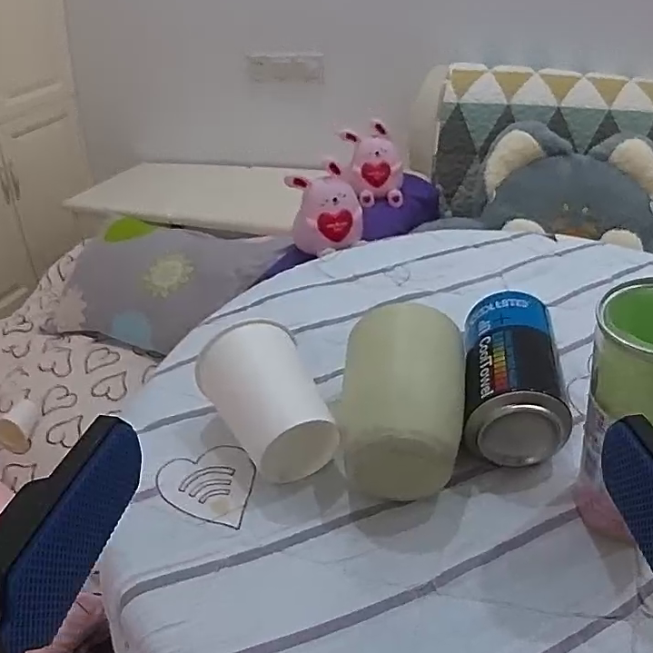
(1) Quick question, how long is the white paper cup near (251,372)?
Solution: ~10.3 centimeters.
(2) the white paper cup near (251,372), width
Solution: ~5.8 centimeters.
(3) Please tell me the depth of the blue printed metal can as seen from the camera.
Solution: ~29.7 centimeters.
